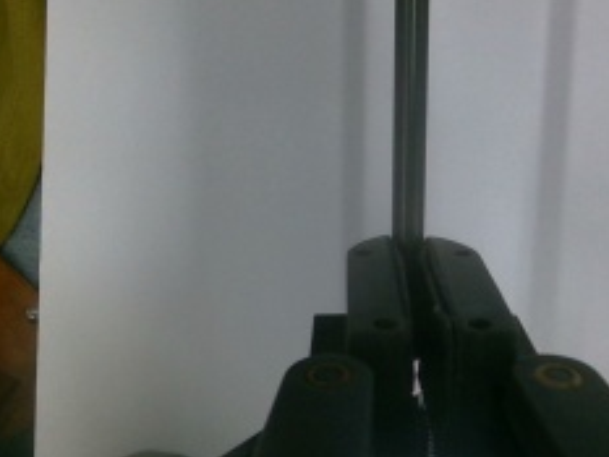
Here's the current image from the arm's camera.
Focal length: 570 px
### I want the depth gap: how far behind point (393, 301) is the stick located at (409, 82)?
0.027 meters.

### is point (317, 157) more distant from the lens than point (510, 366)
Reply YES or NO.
YES.

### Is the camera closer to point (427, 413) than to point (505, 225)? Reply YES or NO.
YES.

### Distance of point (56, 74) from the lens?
0.178 meters.

